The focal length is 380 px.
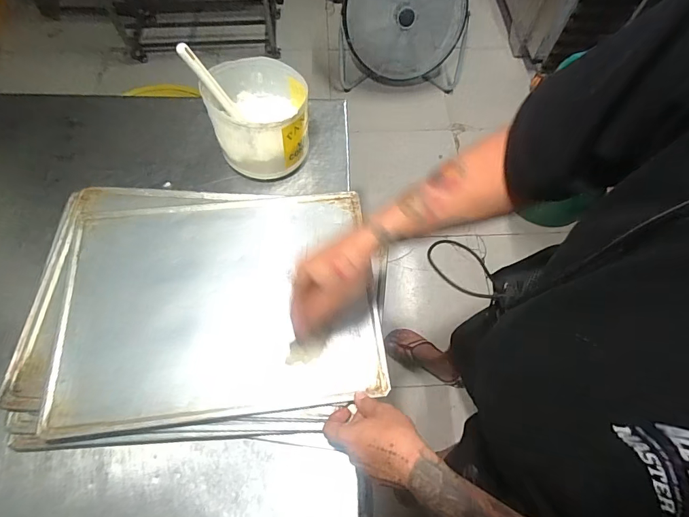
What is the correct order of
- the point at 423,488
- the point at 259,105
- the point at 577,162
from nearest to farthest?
the point at 577,162 → the point at 423,488 → the point at 259,105

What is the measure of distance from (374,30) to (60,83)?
1.666m

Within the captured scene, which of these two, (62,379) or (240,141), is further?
(240,141)

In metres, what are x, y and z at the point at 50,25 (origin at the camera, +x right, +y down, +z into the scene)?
(-1.606, -1.272, 2.058)

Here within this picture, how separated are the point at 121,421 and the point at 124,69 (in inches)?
81.44

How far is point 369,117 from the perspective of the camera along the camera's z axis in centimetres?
181.1

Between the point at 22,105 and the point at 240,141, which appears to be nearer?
the point at 240,141

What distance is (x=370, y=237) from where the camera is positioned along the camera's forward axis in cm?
42.1

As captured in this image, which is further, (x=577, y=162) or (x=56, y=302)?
(x=56, y=302)

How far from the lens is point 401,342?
1.362m

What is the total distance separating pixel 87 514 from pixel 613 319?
0.631m

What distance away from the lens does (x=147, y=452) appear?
20.61 inches

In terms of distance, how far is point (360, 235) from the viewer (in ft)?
1.396

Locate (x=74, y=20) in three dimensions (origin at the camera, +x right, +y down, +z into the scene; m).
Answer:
(-1.456, -1.283, 2.030)

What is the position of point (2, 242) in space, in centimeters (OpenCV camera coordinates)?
(-57.9, -2.7, 63.8)

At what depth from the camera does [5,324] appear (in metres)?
0.592

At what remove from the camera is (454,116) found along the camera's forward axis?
1.858m

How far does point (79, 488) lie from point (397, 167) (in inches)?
59.45

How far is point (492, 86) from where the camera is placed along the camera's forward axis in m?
1.944

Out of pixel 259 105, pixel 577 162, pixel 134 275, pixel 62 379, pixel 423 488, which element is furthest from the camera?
pixel 259 105

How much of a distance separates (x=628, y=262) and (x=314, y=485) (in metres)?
0.467

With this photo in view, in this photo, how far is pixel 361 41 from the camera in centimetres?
174.5

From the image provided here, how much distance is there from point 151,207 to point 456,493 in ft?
1.914
